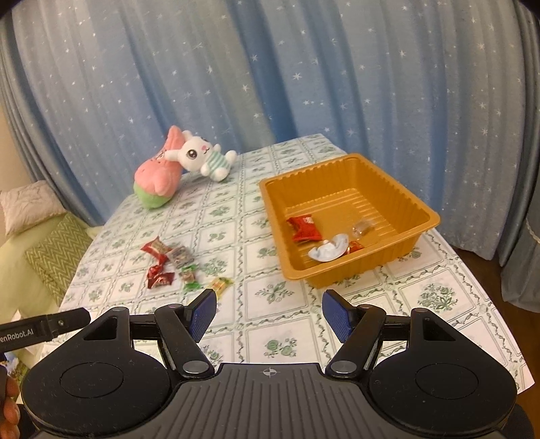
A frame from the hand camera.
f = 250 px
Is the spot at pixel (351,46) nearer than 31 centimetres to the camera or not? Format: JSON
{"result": false}
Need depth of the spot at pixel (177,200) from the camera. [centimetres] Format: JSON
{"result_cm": 68.6}
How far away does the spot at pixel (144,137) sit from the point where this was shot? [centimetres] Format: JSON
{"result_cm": 94.8}
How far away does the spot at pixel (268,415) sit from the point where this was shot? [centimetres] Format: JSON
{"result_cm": 4.2}
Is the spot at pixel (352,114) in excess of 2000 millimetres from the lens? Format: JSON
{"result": false}
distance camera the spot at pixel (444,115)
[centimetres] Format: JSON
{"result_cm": 72.3}
